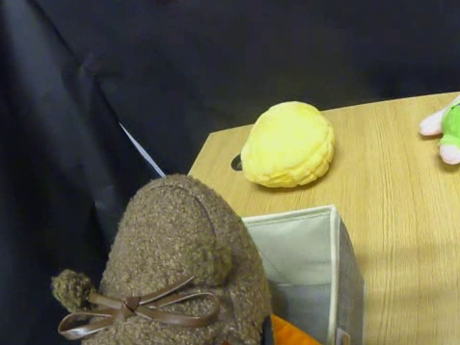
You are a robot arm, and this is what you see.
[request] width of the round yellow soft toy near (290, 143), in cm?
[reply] roughly 14.3 cm
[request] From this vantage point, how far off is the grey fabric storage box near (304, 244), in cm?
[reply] roughly 28.7 cm
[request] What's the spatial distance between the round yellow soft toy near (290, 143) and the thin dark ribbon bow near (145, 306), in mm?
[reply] roughly 396 mm
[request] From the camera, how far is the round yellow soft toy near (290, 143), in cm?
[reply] roughly 47.4 cm
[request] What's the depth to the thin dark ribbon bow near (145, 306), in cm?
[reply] roughly 11.3 cm
